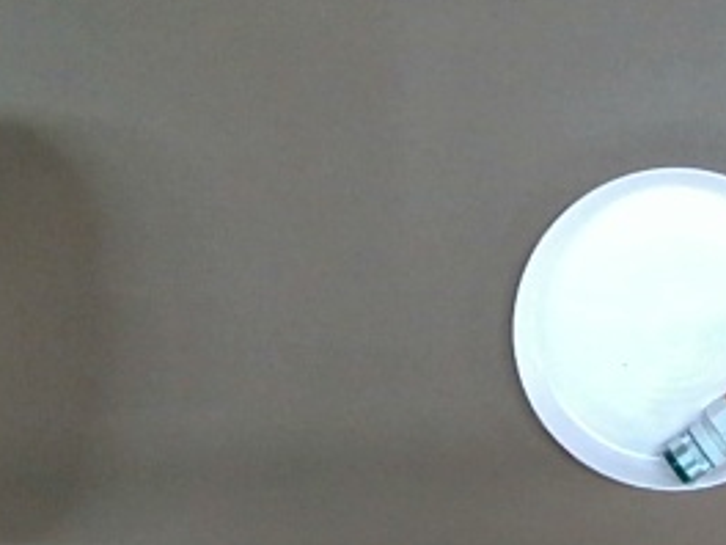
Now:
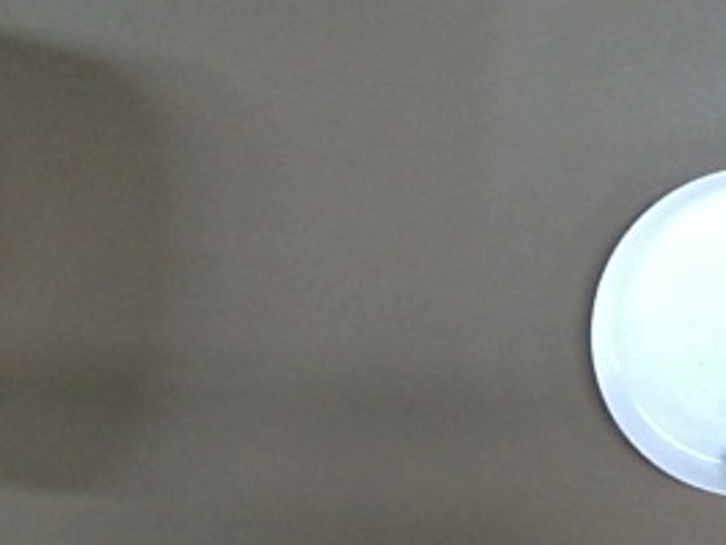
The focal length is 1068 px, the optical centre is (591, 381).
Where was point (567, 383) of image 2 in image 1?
[498, 395]
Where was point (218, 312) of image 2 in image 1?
[158, 356]
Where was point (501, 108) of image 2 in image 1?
[410, 137]
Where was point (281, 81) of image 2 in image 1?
[198, 130]
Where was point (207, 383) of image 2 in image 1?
[153, 426]
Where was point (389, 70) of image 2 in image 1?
[299, 110]
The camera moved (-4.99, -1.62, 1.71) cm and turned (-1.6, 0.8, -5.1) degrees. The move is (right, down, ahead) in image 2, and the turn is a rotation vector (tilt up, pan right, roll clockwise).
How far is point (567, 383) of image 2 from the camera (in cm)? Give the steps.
Match in image 1: (498, 395)
Lens distortion: small
With the camera's turn undone = (498, 395) rotated by (1.6, -0.8, 5.1) degrees = (483, 356)
Parallax in x = 483 − 567 = -84 px
Pixels from centre = 483 − 591 = -108 px
Depth = (focal length × move right − pixels from centre × move ahead) / parallax = (1068 × (-4.99) − (-108) × 1.71) / (-84) = (-5329.32 − (-184.68)) / (-84) = -5144.64 / (-84) = 61.2 cm
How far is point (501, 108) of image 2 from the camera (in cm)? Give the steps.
Match in image 1: (410, 137)
Lens distortion: small
With the camera's turn undone = (410, 137) rotated by (1.6, -0.8, 5.1) degrees = (417, 89)
Parallax in x = 417 − 501 = -84 px
Pixels from centre = 417 − 591 = -174 px
Depth = (focal length × move right − pixels from centre × move ahead) / parallax = (1068 × (-4.99) − (-174) × 1.71) / (-84) = (-5329.32 − (-297.54)) / (-84) = -5031.78 / (-84) = 59.9 cm
